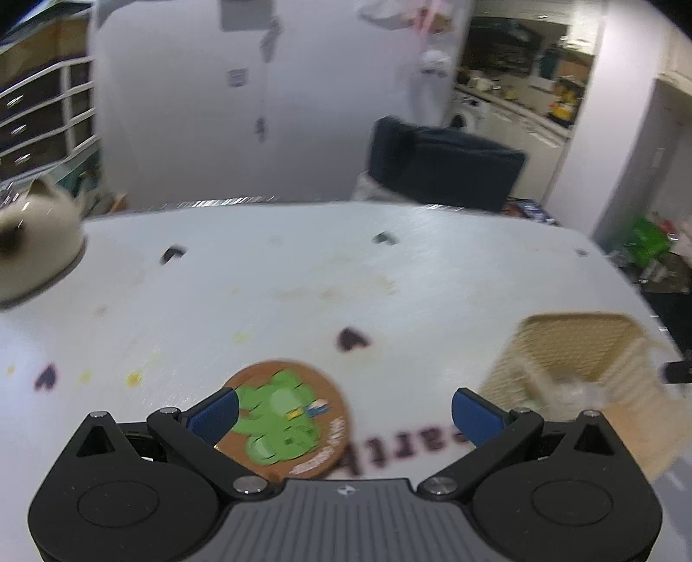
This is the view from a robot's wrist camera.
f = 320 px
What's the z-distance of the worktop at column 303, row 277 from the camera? 331 millimetres.
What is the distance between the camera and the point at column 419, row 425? 235 millimetres.
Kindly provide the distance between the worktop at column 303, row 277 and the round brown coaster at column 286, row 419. 161 millimetres.
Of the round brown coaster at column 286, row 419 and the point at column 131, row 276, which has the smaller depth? The round brown coaster at column 286, row 419.
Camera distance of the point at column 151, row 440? 81 millimetres.
